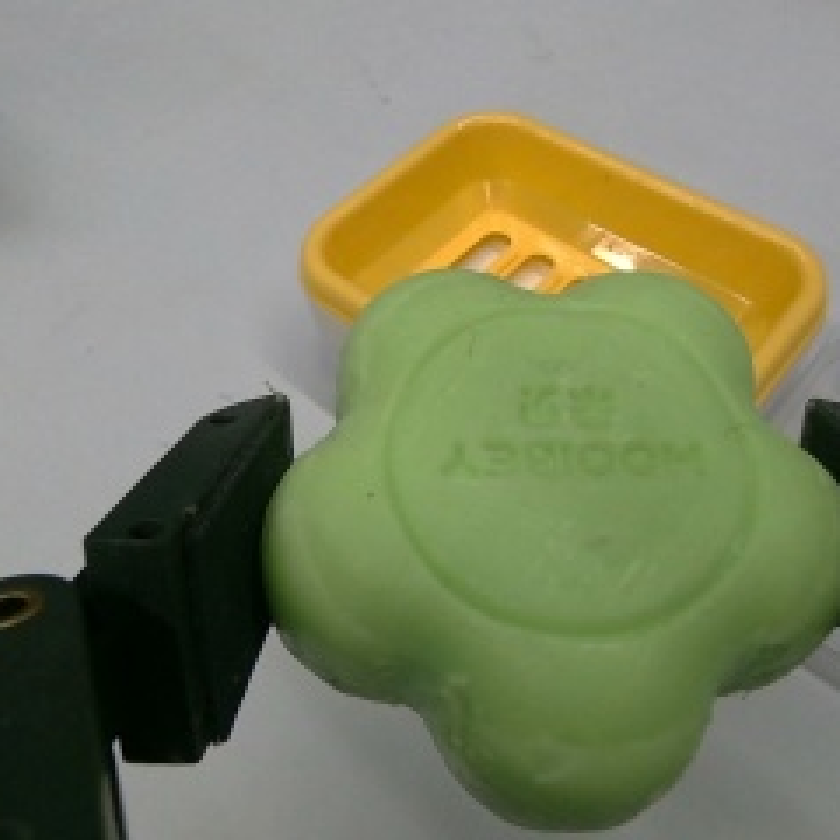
(1) Set the gripper width for the green soap: how wide is it, in mm?
Solution: Approx. 54 millimetres.
(2) Which is further into the scene, the yellow soap dish or the green soap?
Solution: The yellow soap dish.
